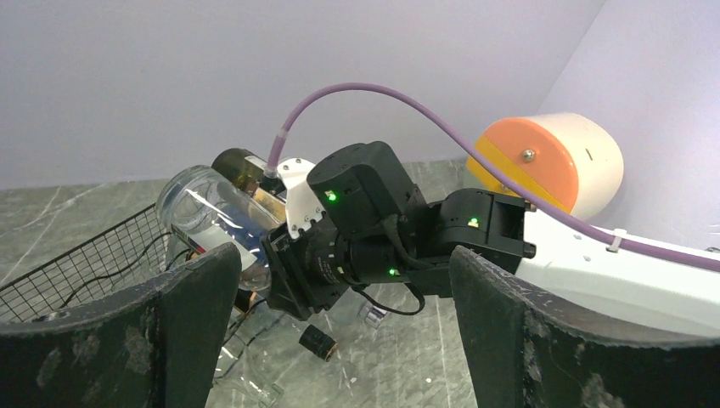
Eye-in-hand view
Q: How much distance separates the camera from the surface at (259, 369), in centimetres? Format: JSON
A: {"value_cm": 49.6}
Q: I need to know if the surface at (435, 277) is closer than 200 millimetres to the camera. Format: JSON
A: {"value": false}
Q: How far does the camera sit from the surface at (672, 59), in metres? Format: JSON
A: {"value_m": 0.672}
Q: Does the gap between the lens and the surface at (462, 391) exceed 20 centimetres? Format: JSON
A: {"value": true}
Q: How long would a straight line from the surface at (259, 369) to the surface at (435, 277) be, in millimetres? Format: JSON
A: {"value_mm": 341}
